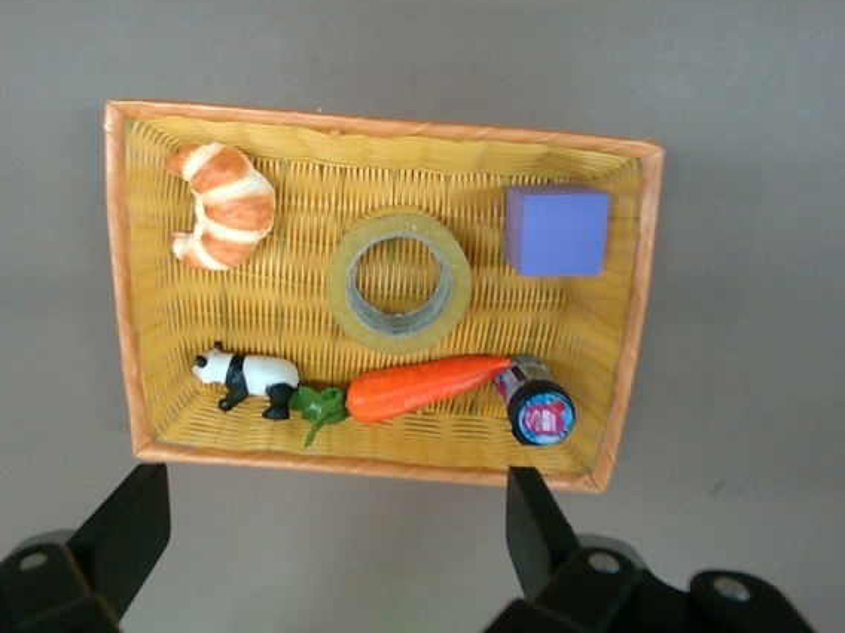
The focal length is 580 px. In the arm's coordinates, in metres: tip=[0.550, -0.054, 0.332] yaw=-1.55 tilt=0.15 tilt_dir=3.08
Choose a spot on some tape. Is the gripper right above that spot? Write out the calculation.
Tape: pixel (384, 332)
Where the gripper would land: (365, 263)
Gap right in the image ≈ 0.014 m
Gap up in the image ≈ -0.047 m
Image right, in the arm's axes = (cos(yaw), sin(yaw)) = (cos(-1.55), sin(-1.55)) = (0.021, -1.000)
Image up, in the arm's axes = (-sin(yaw), cos(yaw)) = (1.000, 0.021)
Move = gap right · image right + gap up · image up = 0.014 · (0.021, -1.000) + (-0.047) · (1.000, 0.021) = (-0.047, -0.015) m
New position = tip + move = (0.550, -0.054) + (-0.047, -0.015) = (0.503, -0.069) m
Distance to move = √((-0.047)² + (-0.015)²) = 0.049 m
Lined up (within 0.02 m)? 0.049 ≥ 0.02, so no
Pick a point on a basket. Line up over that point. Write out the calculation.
Basket: pixel (336, 168)
Where the gripper would land: (365, 263)
Gap right in the image ≈ -0.021 m
Gap up in the image ≈ 0.079 m
Image right, in the arm's axes = (cos(yaw), sin(yaw)) = (cos(-1.55), sin(-1.55)) = (0.021, -1.000)
Image up, in the arm's axes = (-sin(yaw), cos(yaw)) = (1.000, 0.021)
Move = gap right · image right + gap up · image up = -0.021 · (0.021, -1.000) + 0.079 · (1.000, 0.021) = (0.079, 0.023) m
New position = tip + move = (0.550, -0.054) + (0.079, 0.023) = (0.629, -0.031) m
Distance to move = √(0.079² + 0.023²) = 0.082 m
Already lined up (within 0.02 m)? 0.082 ≥ 0.02, so no
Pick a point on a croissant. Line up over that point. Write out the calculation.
Croissant: pixel (235, 201)
Where the gripper would land: (365, 263)
Gap right in the image ≈ -0.094 m
Gap up in the image ≈ 0.059 m
Image right, in the arm's axes = (cos(yaw), sin(yaw)) = (cos(-1.55), sin(-1.55)) = (0.021, -1.000)
Image up, in the arm's axes = (-sin(yaw), cos(yaw)) = (1.000, 0.021)
Move = gap right · image right + gap up · image up = -0.094 · (0.021, -1.000) + 0.059 · (1.000, 0.021) = (0.057, 0.095) m
New position = tip + move = (0.550, -0.054) + (0.057, 0.095) = (0.607, 0.041) m
Distance to move = √(0.057² + 0.095²) = 0.111 m
Already lined up (within 0.02 m)? 0.111 ≥ 0.02, so no
